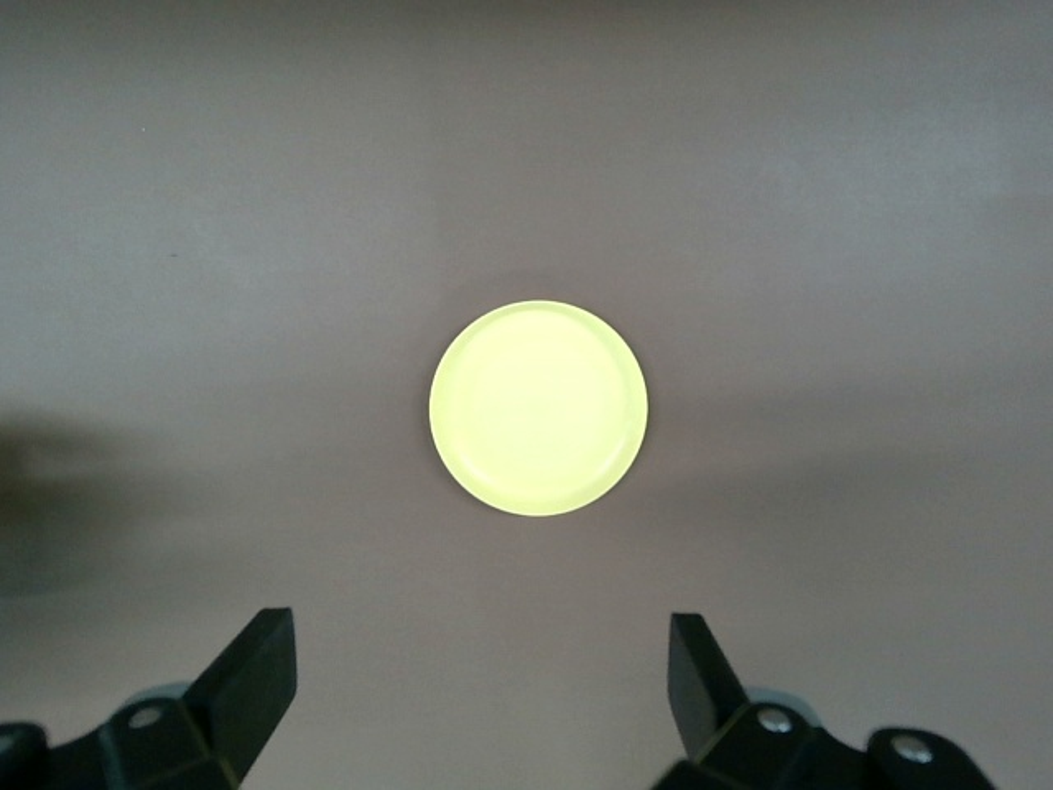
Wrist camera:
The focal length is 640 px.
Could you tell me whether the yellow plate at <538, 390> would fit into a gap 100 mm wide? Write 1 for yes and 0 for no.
0

